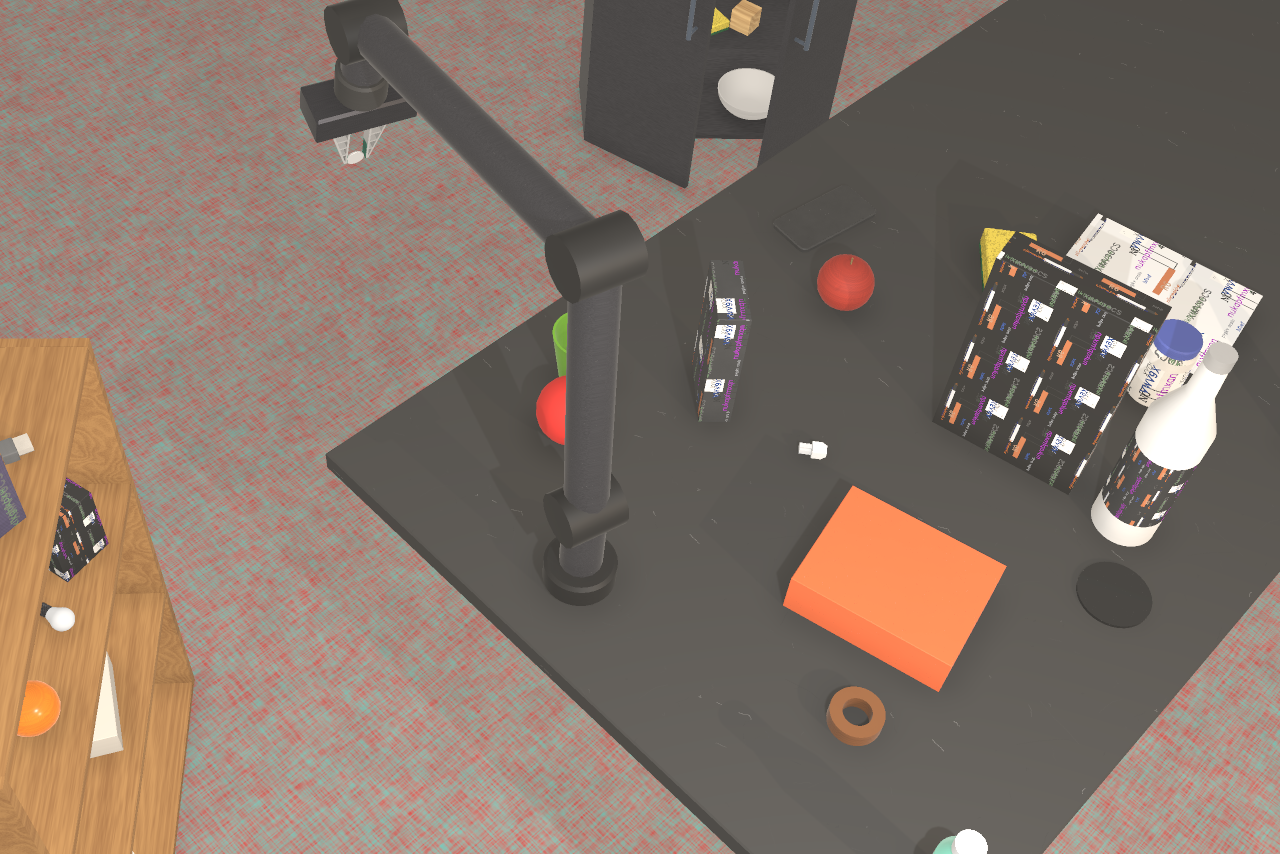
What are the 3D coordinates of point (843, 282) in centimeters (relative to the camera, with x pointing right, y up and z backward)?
(25.8, 18.3, -186.2)

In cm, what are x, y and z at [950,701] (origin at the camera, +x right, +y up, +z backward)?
(33.2, -29.3, -156.9)

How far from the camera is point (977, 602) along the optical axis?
5.192ft

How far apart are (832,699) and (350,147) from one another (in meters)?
2.21

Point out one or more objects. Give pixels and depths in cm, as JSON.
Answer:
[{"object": "box", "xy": [894, 587], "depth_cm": 158.5}]

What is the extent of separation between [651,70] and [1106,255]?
1444 mm

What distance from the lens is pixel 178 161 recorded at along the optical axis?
327.6cm

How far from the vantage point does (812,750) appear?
1519 millimetres

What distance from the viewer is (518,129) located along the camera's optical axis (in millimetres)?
3442

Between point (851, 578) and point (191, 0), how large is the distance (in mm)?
2731

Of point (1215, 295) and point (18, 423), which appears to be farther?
point (1215, 295)

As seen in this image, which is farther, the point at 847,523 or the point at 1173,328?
the point at 1173,328

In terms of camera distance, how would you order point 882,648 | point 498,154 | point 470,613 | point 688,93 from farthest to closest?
point 688,93
point 470,613
point 882,648
point 498,154

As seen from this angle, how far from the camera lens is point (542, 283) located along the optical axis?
123.71 inches

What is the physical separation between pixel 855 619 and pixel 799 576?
0.245 ft

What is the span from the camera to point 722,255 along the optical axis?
195.7cm

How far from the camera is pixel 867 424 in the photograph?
1797 mm

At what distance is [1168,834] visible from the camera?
2479mm
